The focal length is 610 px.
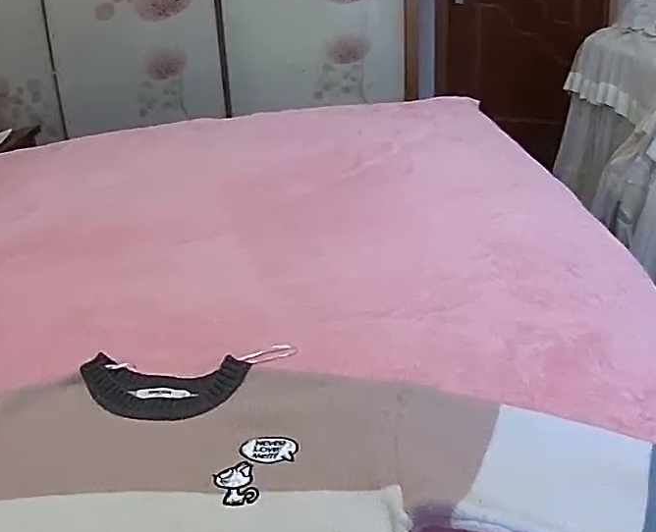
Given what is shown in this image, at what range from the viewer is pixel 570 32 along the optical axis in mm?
2713

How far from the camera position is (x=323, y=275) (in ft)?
2.516

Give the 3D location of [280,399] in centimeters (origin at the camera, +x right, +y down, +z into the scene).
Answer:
(-4.4, 12.1, 53.9)

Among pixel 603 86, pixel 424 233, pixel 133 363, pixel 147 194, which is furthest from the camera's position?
pixel 603 86

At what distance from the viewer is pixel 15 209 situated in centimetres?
120.2

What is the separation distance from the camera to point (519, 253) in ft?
2.597

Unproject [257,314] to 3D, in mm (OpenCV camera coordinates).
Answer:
(-81, 55, 691)

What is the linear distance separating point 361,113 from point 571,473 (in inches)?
50.85

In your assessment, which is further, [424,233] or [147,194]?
[147,194]

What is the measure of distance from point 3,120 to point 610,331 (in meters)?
2.493

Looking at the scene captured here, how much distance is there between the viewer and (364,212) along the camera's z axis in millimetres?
949

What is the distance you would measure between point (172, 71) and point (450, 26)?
133.0 centimetres

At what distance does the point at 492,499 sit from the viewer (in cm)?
41.0

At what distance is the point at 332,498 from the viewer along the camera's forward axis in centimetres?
42.7

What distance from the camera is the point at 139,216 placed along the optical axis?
1.027m

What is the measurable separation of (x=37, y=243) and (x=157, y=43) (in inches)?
58.34

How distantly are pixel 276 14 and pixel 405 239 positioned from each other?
5.388 feet

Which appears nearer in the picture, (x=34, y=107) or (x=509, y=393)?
(x=509, y=393)

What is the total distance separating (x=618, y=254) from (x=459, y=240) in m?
0.230

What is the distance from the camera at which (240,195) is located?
3.506 feet

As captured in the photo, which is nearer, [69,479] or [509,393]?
[69,479]

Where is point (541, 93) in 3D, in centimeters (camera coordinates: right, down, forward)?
(106.0, -92.7, 287.1)

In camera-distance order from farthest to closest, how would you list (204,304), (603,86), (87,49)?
(87,49)
(603,86)
(204,304)
